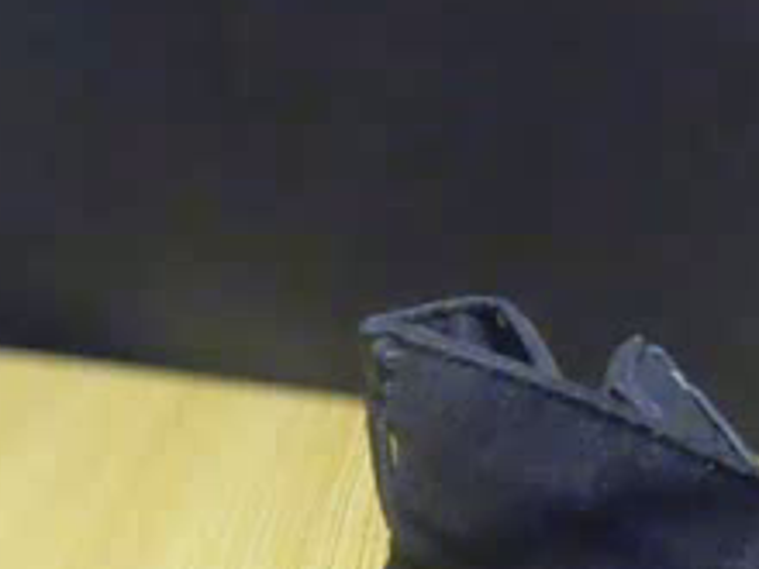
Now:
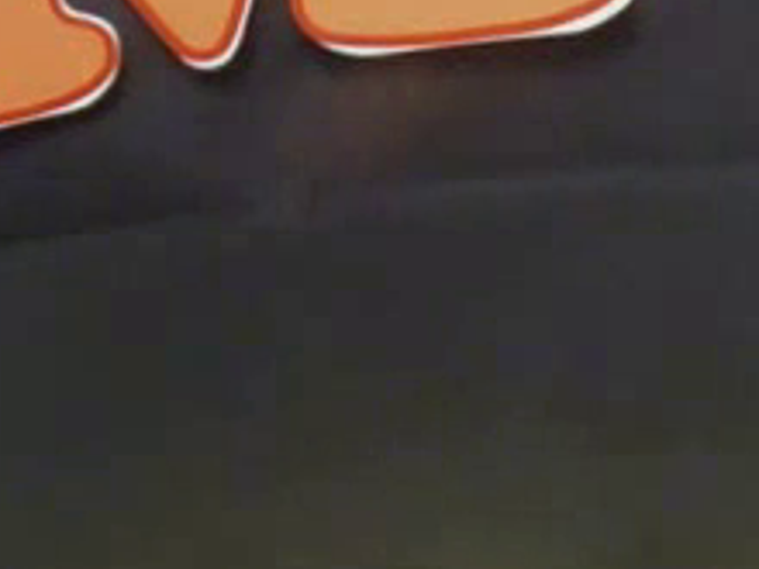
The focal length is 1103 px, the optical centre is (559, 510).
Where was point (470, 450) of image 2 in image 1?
[646, 179]
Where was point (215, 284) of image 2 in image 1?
out of view
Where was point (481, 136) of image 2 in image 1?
out of view
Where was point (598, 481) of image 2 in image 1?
out of view
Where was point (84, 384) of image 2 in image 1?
out of view
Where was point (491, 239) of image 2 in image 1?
out of view
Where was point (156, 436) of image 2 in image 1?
[231, 58]
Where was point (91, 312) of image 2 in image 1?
out of view
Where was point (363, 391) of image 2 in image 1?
[543, 64]
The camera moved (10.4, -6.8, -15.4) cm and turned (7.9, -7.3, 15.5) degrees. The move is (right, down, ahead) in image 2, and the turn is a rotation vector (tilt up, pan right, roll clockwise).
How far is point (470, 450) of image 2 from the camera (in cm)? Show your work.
In image 1: (646, 179)
Lens distortion: too large to triangulate
Depth by eye: about 60.0 cm
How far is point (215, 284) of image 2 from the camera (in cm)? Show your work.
In image 1: out of view, so can't triangulate
Depth by eye: about 54.4 cm
